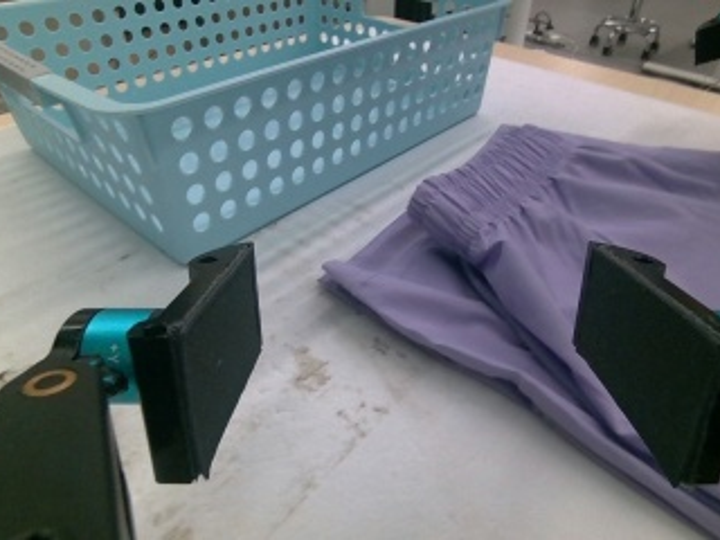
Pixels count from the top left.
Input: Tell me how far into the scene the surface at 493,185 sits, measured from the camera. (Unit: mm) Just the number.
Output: 251
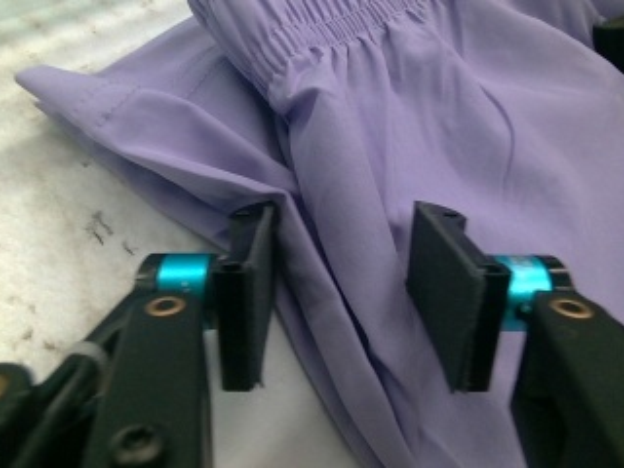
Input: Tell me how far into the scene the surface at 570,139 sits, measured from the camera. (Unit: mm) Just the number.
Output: 146
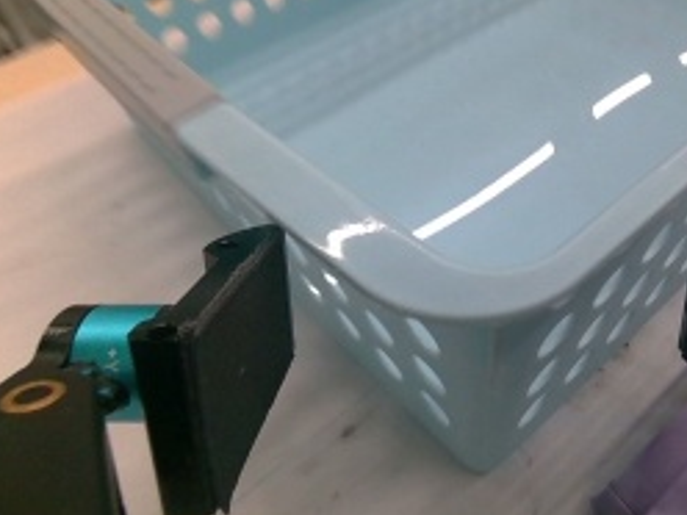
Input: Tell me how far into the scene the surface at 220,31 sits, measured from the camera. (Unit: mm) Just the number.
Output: 248
